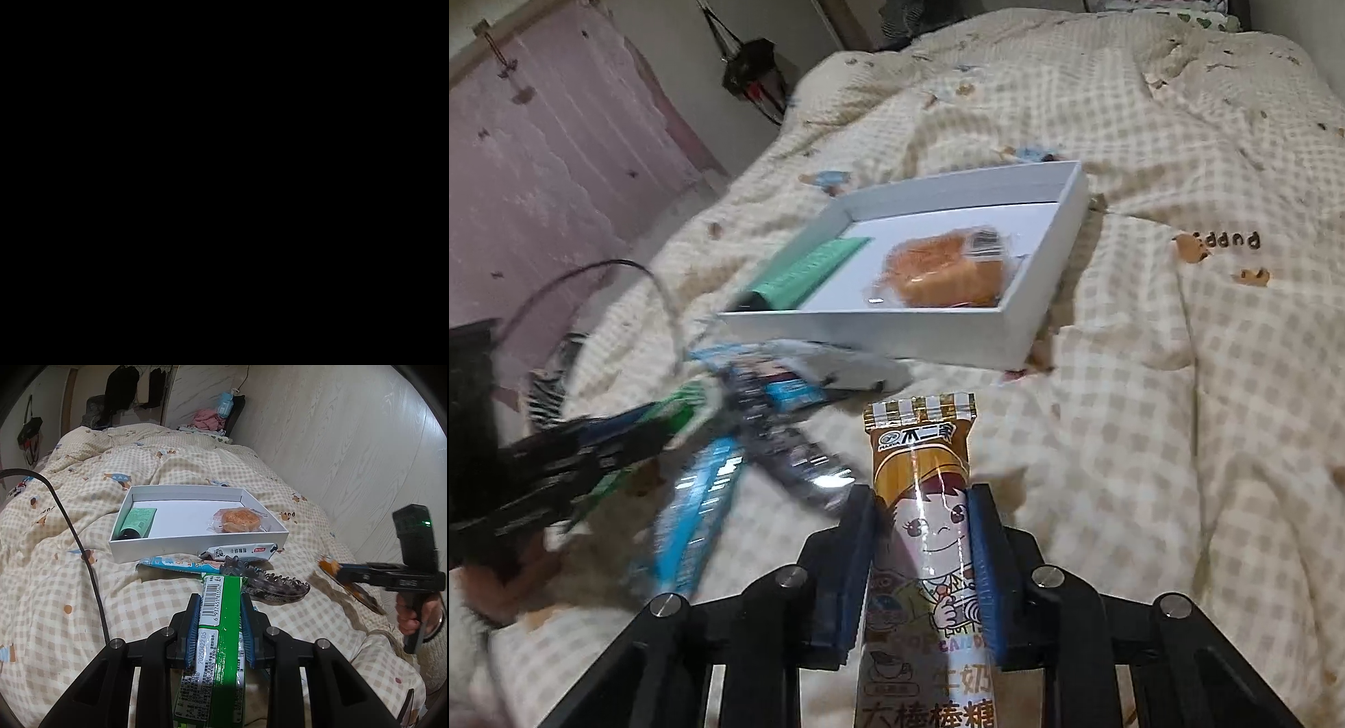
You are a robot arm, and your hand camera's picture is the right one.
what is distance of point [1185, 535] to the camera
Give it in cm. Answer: Estimated at 12.7 cm.
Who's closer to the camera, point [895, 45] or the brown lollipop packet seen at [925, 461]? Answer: The brown lollipop packet seen at [925, 461], by the look of it.
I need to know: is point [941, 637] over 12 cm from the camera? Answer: no
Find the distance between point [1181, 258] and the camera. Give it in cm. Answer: Its depth is about 21.0 cm.
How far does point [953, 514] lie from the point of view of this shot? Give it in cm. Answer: 11.2 cm, roughly.
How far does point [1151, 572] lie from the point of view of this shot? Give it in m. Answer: Roughly 0.120 m.
